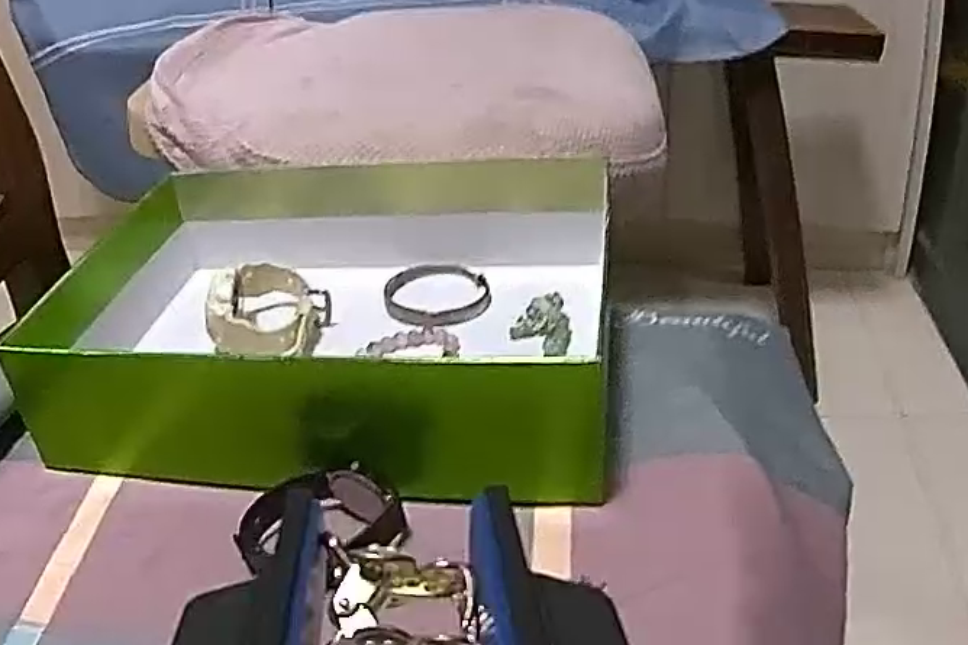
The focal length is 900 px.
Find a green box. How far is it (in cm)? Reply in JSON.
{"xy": [122, 387], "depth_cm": 39.1}
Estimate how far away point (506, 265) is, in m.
0.548
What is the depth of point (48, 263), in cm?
53.6
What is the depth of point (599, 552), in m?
0.344
